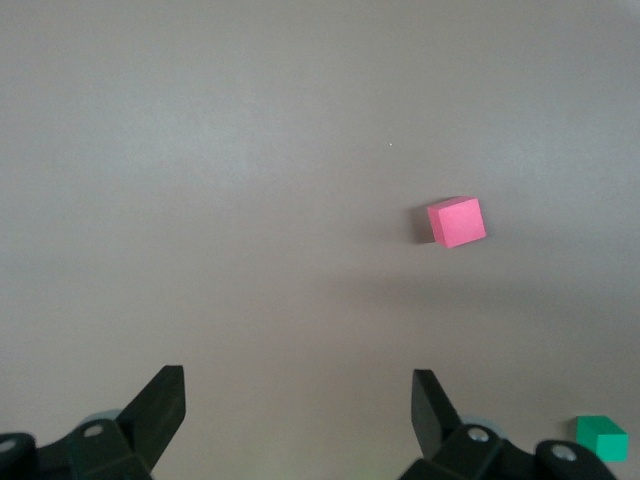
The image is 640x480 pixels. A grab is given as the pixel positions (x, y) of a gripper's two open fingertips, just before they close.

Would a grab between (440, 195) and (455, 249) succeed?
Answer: Yes

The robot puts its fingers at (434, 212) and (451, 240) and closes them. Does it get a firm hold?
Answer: No

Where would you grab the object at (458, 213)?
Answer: [[444, 194], [463, 246]]

